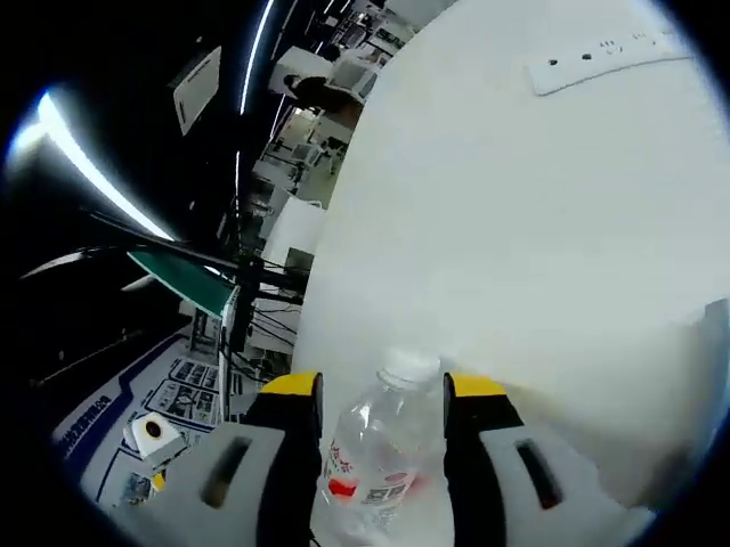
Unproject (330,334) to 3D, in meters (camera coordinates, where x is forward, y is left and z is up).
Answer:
(0.310, 0.064, -0.092)

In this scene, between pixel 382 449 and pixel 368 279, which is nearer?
pixel 382 449

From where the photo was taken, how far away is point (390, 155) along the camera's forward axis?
31.0 cm

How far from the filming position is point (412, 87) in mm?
328

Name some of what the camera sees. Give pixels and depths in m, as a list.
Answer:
- bottle (374, 456): 0.097 m

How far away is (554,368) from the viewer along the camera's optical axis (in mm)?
81

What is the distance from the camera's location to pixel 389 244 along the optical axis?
0.243 meters

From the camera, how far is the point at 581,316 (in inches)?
3.07

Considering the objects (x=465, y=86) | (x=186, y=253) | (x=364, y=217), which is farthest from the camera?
(x=186, y=253)

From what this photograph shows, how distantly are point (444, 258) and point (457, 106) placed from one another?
170 millimetres

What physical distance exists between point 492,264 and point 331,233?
34.1 cm

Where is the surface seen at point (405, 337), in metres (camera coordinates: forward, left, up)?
(0.181, -0.022, -0.056)

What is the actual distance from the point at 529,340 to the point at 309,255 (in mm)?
1901

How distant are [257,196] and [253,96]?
2435 mm

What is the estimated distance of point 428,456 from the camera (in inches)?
4.07

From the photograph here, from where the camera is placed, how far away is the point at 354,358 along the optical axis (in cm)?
23.9

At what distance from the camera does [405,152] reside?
27.4 centimetres

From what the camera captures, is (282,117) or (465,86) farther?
(282,117)
